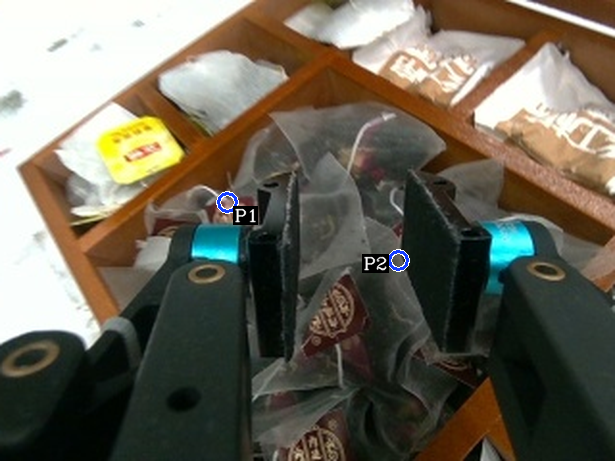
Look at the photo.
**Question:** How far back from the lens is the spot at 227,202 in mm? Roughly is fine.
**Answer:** roughly 141 mm

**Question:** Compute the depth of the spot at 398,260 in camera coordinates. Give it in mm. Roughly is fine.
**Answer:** roughly 121 mm

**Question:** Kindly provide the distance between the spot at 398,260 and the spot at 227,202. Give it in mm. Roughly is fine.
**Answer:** roughly 60 mm

